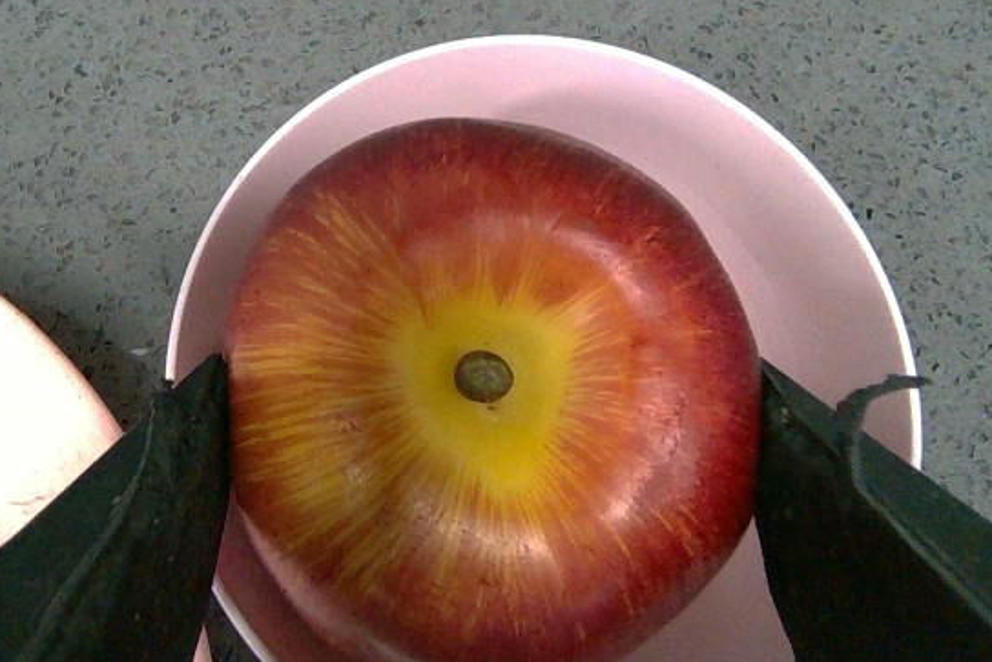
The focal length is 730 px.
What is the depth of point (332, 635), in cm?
8.6
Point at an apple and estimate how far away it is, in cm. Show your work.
Position in the image: (489, 343)
Endpoints: (232, 398), (759, 398)
Size in pixels = 759 - 232 = 527 px
True size ≈ 6.5 cm
Distance = focal length · true size / size in pixels = 730 · 6.5 / 527 = 9.0 cm
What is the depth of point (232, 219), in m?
0.119
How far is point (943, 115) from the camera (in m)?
0.183
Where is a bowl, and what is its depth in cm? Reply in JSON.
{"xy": [801, 261], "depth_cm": 12.9}
